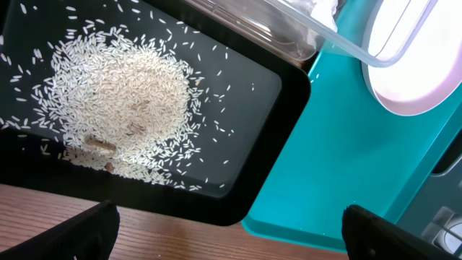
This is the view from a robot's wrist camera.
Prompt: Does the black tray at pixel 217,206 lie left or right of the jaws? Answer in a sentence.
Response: To line up with the black tray at pixel 217,206, the gripper must shift left.

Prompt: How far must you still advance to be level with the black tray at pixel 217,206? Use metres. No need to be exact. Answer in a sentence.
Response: The forward distance from the fingertips along the tool axis to the black tray at pixel 217,206 is 0.15 metres.

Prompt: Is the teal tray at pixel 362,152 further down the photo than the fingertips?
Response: No.

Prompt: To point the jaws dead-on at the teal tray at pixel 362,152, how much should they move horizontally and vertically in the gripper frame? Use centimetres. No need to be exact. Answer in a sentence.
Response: The sideways and vertical offset from the gripper's axis to the teal tray at pixel 362,152 is 19 centimetres right and 11 centimetres down.

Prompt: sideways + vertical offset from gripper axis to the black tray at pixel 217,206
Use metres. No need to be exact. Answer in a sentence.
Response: In the gripper's frame, pointing the fingers straight at the black tray at pixel 217,206 calls for a shift of 0.02 metres left and 0.14 metres down.

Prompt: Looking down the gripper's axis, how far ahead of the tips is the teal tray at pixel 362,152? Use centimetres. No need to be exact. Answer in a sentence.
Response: Moving straight along its axis, the tool tip reaches the level of the teal tray at pixel 362,152 after 22 centimetres.

